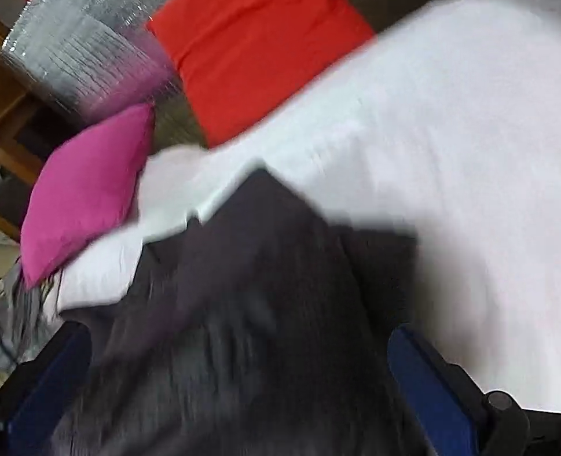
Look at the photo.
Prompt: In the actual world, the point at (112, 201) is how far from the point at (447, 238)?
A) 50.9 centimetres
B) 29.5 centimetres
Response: A

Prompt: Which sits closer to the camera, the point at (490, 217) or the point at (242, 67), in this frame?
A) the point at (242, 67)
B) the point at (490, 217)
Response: B

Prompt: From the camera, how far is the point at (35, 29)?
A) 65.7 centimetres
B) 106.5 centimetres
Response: A

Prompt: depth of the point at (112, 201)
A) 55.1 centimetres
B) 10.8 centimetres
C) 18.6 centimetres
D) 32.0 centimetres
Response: A

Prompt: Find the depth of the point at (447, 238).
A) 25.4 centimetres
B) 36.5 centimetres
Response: A

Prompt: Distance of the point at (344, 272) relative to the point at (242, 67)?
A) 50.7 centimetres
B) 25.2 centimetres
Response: A

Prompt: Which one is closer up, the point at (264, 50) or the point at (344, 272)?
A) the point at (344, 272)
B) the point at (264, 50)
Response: A

